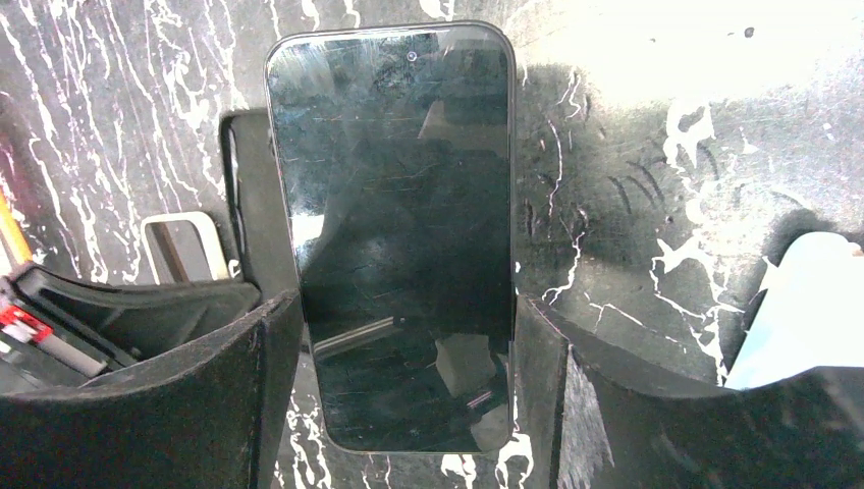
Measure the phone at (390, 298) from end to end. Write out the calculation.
Real size ≈ 14.3 cm
Edge pixels: (390, 28), (391, 451)
Size in pixels = √((391 - 390)² + (451 - 28)²) = 423 px
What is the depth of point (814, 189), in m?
0.157
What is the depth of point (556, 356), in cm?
10.2
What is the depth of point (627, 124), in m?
0.178
